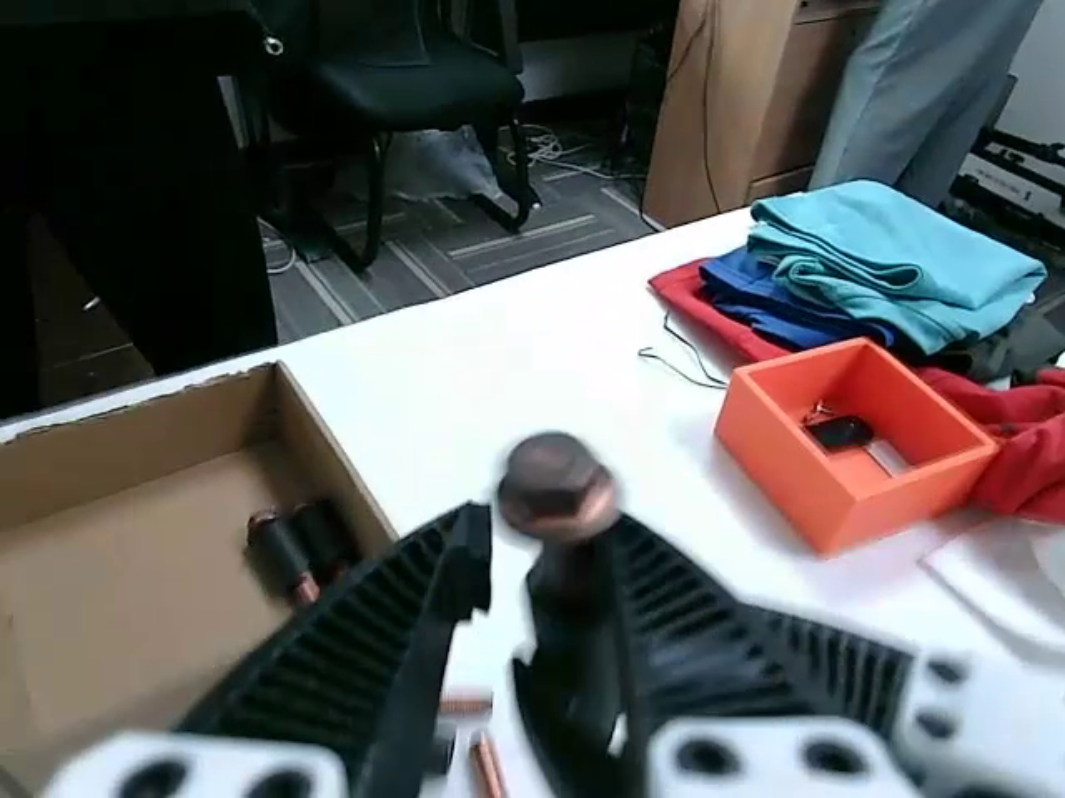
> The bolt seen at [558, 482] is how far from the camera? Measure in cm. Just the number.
12.0
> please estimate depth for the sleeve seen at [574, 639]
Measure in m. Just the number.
0.137
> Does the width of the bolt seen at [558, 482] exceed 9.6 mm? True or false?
true
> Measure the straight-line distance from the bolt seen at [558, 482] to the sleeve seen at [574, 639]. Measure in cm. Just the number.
3.5
